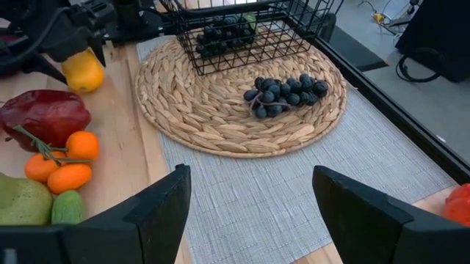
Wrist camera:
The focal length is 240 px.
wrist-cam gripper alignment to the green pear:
left by 20.9 centimeters / down by 7.9 centimeters
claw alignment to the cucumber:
left by 17.9 centimeters / down by 9.8 centimeters
